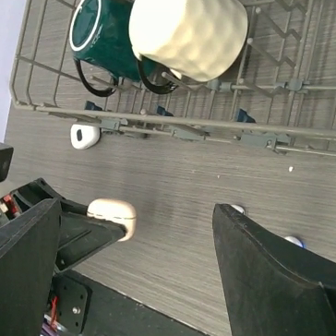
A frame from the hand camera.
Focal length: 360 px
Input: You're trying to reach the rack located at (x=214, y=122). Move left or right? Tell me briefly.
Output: Right, judging by the image.
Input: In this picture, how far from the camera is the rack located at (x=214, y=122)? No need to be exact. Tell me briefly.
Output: Close to 23 cm.
